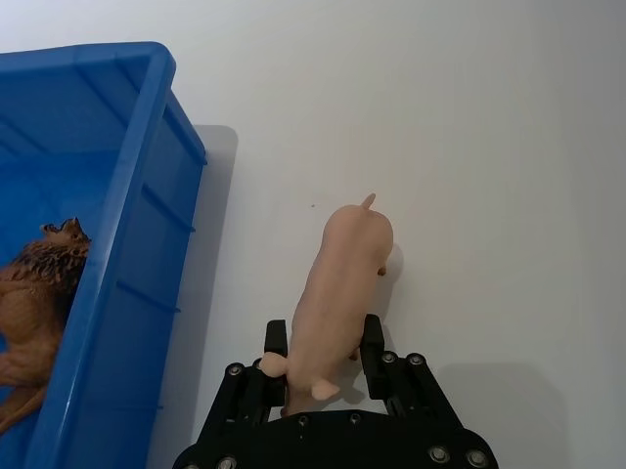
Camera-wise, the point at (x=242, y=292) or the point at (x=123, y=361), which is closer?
The point at (x=123, y=361).
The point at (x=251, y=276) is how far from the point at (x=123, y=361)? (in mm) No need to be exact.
75 mm.
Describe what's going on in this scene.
A black gripper is positioned around a pinkish toy pig on a white surface. To the left is a blue plastic bin with a brown toy animal inside it.
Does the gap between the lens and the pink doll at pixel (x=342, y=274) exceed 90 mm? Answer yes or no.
Yes.
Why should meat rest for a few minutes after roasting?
Resting helps the meat hold on to its juices when it is sliced.
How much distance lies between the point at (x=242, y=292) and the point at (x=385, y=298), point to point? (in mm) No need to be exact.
76 mm.
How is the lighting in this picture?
The lighting is soft and somewhat dim, with faint shadows on the white surface.
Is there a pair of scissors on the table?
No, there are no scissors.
